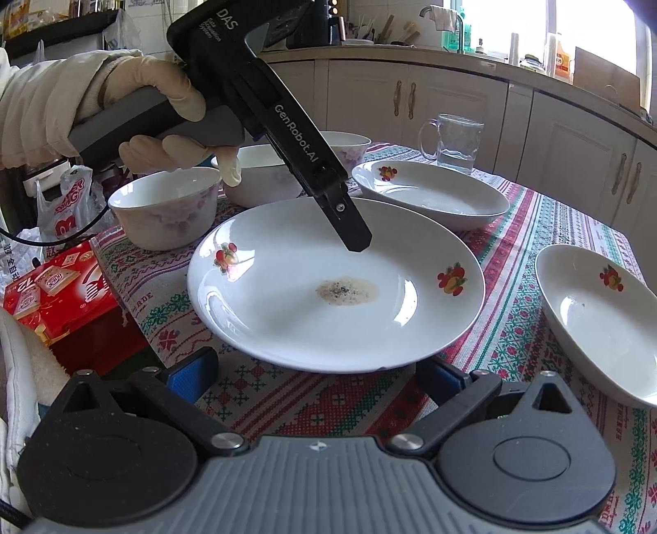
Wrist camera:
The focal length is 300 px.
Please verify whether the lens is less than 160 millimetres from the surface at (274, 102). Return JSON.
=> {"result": true}
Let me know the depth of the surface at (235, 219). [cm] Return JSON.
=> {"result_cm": 22.4}
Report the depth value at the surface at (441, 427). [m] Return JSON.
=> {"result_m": 0.061}
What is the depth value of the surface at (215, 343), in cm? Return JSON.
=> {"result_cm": 16.4}
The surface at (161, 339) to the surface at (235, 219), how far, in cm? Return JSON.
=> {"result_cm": 10.5}
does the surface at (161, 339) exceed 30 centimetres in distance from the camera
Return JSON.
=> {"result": false}
